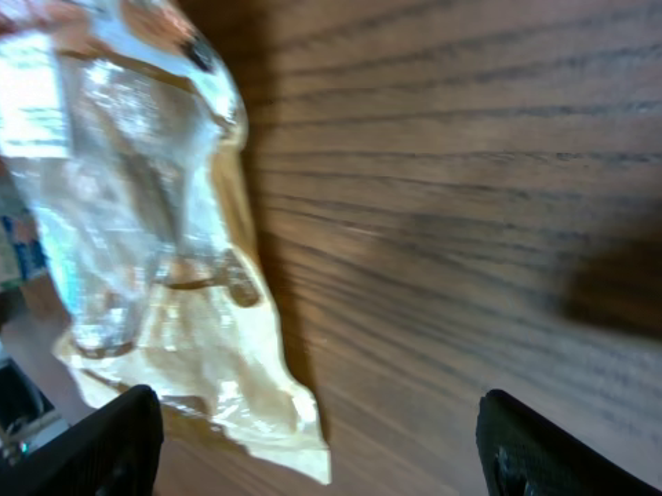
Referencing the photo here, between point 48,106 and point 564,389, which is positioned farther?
point 48,106

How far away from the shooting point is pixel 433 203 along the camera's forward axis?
11.4cm

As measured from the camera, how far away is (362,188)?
127 millimetres

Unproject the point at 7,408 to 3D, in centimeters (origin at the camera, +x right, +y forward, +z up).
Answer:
(-212.8, 288.0, -105.7)

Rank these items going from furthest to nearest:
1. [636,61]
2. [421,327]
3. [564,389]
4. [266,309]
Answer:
[266,309] > [421,327] > [564,389] > [636,61]

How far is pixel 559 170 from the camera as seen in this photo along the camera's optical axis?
0.301ft

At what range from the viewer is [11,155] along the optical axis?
0.16 m

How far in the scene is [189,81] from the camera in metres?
0.13

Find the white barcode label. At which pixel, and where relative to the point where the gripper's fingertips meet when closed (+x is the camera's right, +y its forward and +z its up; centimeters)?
(22,83), offset (-10.2, 5.3, 9.0)

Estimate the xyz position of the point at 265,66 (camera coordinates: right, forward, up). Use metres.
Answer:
(-0.020, 0.133, 0.054)

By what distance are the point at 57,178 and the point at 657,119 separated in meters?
0.18

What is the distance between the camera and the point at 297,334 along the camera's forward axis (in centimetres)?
17.4

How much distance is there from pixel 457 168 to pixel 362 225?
3.5cm

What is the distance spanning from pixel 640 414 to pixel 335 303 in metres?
0.09

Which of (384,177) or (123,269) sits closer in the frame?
(384,177)

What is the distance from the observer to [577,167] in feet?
0.29

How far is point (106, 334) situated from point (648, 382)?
189mm

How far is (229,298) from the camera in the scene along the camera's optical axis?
174 millimetres
